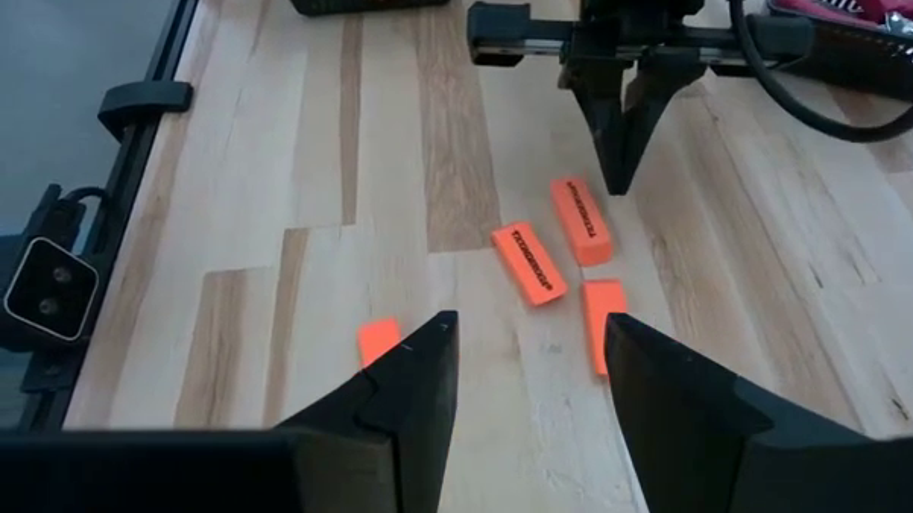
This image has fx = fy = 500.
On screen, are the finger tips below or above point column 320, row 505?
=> above
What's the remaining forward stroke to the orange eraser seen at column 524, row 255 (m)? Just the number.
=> 0.168
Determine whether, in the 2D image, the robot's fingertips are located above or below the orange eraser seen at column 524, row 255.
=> below
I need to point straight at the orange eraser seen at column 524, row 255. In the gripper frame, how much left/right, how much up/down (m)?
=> right by 0.010; down by 0.047
